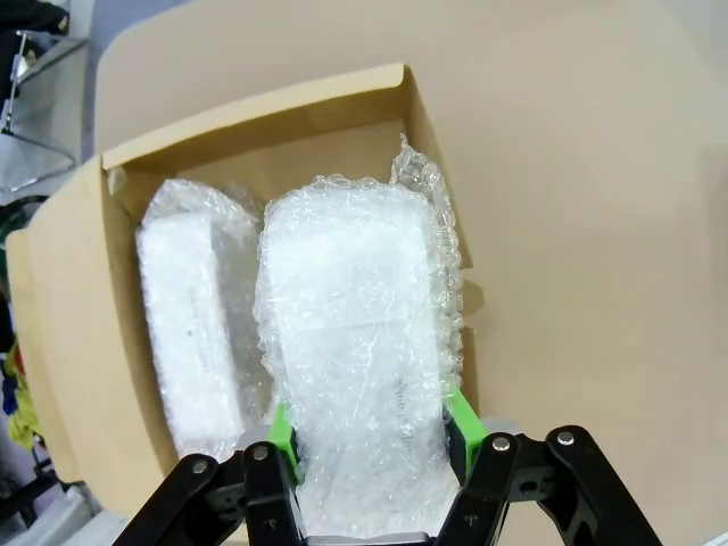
Of the surface at <353, 238> and the surface at <239, 102>, the camera is farther from the surface at <239, 102>.
From the viewpoint of this photo, the bubble-wrapped clock at pixel <355, 364> is 0.12 m away.
The surface at <250, 30> appears at a camera distance of 0.28 m.
From the lens, the surface at <280, 85> is about 0.28 m away.
The surface at <440, 327> has a depth from the camera of 0.12 m.
Seen from the camera, the surface at <41, 407> lies at a depth of 0.27 m.
